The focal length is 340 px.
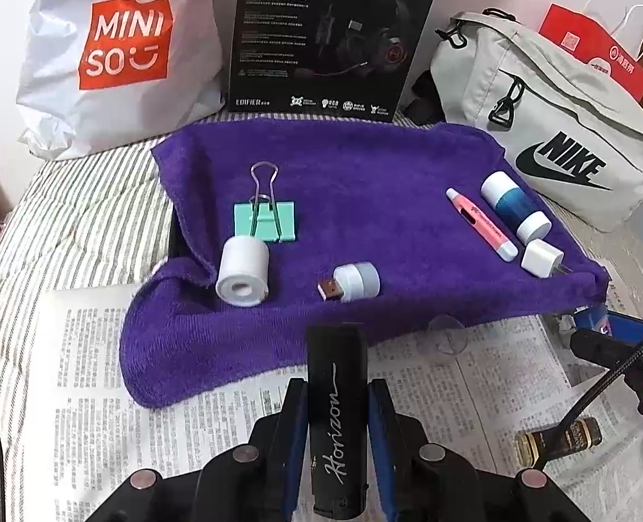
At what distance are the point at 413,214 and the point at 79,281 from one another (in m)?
0.268

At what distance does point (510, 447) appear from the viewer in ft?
0.517

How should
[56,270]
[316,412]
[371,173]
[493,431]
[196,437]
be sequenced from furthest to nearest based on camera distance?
[371,173] → [56,270] → [493,431] → [196,437] → [316,412]

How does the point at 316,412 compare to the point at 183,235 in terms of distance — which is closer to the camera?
the point at 316,412

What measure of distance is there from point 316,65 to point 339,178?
0.161 metres

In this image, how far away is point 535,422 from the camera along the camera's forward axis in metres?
0.171

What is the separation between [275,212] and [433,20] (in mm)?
395

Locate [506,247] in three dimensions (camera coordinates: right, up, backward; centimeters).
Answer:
(15.8, 1.5, -25.9)

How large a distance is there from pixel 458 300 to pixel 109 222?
0.262 m

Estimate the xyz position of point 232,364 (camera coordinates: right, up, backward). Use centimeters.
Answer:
(-4.6, -5.2, -16.2)

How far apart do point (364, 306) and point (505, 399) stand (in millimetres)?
116

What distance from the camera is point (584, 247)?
0.324 metres

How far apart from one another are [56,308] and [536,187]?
0.509 metres

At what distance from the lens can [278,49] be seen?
0.320 m

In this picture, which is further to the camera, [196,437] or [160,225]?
[160,225]

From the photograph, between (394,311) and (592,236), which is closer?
(394,311)

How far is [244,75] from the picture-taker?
1.104 feet

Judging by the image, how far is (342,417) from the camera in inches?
4.16

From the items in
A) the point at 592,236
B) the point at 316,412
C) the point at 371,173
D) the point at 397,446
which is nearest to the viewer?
the point at 397,446

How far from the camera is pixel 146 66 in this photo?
9.25 inches

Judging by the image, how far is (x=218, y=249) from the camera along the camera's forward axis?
0.718ft

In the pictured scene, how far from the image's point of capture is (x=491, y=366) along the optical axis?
0.197m

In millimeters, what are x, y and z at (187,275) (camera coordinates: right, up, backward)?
(-71, -6, -169)
